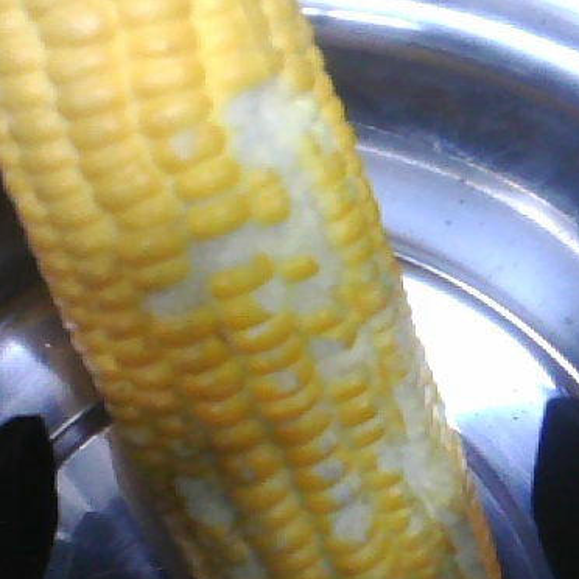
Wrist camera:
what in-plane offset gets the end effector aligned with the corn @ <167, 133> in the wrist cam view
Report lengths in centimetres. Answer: You'd go 1.4 centimeters left and 5.5 centimeters up.
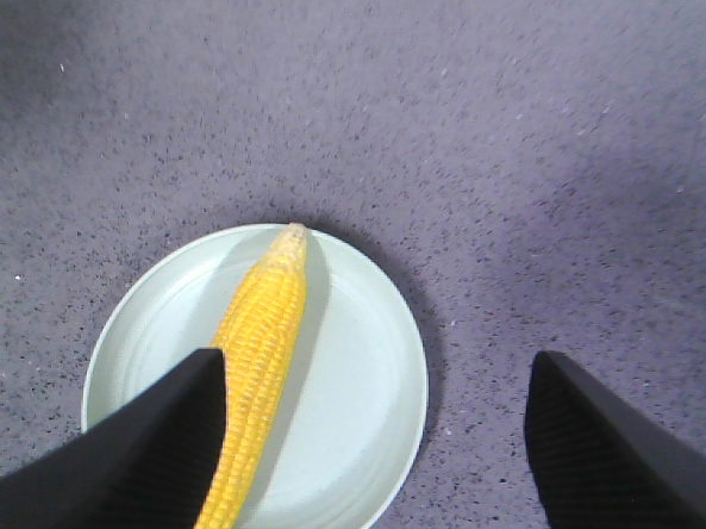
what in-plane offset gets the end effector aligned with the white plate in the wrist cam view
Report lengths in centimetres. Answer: You'd go 2.0 centimeters left and 15.6 centimeters down.
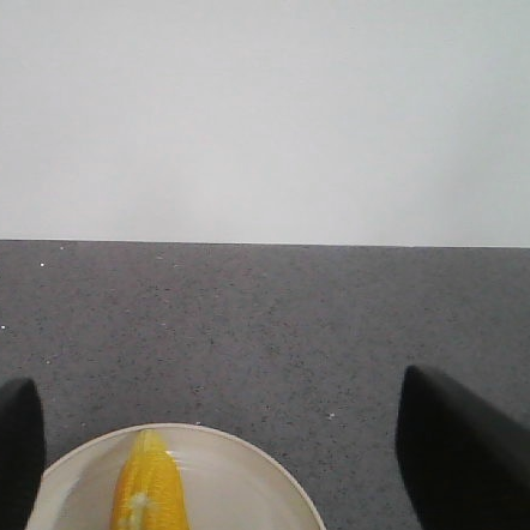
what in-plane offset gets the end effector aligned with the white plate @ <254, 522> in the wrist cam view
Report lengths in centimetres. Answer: You'd go 2.8 centimeters right and 21.8 centimeters down.
